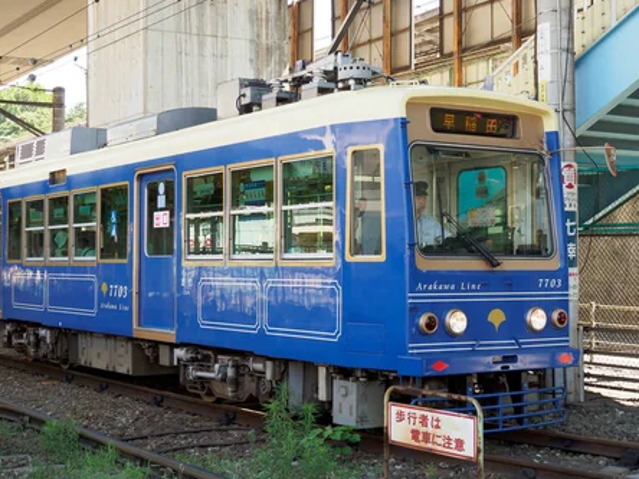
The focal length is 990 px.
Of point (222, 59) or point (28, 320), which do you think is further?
point (222, 59)

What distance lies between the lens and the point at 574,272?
35.4ft

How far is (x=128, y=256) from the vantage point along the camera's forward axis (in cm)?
1189

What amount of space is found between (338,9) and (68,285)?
17035 mm

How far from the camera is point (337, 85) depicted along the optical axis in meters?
9.82

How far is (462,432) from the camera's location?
6.63m

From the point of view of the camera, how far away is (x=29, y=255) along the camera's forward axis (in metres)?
14.9

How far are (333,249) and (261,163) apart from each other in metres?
1.41

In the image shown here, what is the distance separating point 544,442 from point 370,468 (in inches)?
69.5

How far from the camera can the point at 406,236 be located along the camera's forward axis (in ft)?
26.3

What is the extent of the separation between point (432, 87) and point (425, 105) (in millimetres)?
220

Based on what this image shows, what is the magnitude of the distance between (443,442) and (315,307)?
234 cm

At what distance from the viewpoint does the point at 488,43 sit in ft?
76.7

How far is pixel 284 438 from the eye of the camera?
7.74 m

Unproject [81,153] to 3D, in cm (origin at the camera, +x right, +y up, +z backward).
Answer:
(-327, 119, -1358)

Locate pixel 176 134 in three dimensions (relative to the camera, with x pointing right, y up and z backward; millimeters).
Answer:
(-1613, 1184, -11126)

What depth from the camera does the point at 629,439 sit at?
9319 mm

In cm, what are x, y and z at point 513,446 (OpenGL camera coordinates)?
(177, -189, -896)

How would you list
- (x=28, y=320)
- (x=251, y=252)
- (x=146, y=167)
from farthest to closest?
1. (x=28, y=320)
2. (x=146, y=167)
3. (x=251, y=252)

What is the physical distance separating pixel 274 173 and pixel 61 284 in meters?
5.70

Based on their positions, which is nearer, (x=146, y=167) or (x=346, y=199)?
(x=346, y=199)

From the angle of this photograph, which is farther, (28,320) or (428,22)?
(428,22)

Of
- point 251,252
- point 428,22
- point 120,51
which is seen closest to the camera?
point 251,252
